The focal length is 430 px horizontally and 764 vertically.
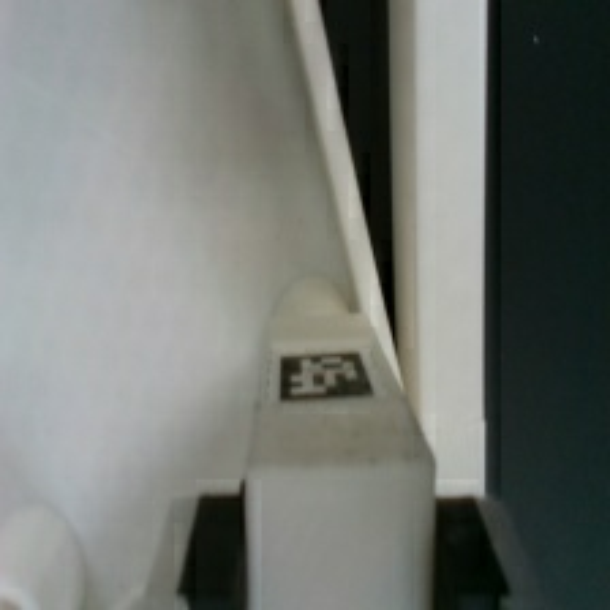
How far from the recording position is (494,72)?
0.488 feet

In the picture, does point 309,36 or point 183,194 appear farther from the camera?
point 183,194

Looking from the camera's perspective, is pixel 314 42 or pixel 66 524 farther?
pixel 66 524

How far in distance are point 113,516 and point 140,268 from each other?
0.185 feet

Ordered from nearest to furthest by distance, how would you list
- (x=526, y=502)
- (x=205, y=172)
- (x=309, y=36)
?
(x=309, y=36) < (x=205, y=172) < (x=526, y=502)

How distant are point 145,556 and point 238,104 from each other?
0.103 m

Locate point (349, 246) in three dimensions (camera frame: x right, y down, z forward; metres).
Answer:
(0.013, -0.009, 0.133)

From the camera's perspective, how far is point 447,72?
12.1 cm

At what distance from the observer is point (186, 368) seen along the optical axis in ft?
0.510

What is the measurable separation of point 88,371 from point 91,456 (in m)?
0.019

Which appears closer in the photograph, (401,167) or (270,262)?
(401,167)

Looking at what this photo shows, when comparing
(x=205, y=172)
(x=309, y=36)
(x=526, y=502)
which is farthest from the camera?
(x=526, y=502)

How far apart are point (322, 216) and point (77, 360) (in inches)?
3.57

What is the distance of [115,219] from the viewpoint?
0.477 ft

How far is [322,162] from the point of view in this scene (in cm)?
14.6

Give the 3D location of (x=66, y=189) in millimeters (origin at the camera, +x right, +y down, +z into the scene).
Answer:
(-80, -21, 143)

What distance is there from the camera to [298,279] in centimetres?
15.2

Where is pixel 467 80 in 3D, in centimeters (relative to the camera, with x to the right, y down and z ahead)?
(4.4, -3.5, 12.2)

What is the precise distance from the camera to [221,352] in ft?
0.510

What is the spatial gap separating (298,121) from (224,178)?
0.027 metres

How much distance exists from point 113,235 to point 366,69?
92 mm

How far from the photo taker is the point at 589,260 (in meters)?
0.162

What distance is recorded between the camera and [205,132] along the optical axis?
14.3 centimetres
